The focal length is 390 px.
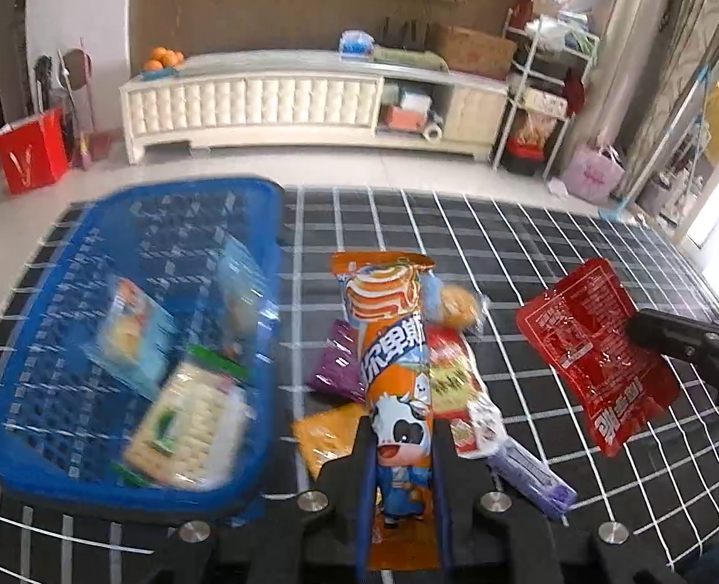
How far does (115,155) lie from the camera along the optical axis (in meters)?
1.565

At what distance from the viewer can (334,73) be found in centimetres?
134.2

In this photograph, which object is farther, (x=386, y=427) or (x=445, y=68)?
(x=445, y=68)

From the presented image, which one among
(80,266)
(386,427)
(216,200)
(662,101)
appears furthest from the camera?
(662,101)

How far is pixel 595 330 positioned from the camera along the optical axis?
0.131 m

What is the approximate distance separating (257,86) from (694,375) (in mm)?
1616

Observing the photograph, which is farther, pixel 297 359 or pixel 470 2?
pixel 470 2

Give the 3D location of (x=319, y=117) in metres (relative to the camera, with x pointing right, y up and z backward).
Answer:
(-0.176, 0.717, -1.469)

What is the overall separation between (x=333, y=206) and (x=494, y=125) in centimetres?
145.5

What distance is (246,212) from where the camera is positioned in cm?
31.6

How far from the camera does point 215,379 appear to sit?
296mm

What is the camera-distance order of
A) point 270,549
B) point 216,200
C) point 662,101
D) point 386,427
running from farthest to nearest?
point 662,101, point 216,200, point 386,427, point 270,549

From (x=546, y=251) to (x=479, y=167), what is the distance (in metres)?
1.308

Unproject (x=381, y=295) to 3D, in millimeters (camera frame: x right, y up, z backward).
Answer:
(7, -1, -128)

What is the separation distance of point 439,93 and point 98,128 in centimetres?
176.5

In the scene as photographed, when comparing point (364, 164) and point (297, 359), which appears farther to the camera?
point (364, 164)

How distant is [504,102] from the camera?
153.4 centimetres

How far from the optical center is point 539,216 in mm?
575

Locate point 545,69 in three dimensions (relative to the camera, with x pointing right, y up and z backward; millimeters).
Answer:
(796, 1030, -1384)

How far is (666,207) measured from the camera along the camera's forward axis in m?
1.730

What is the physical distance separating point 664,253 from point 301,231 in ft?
2.201

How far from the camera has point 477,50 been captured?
141.8cm

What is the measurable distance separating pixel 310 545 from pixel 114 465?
0.879ft
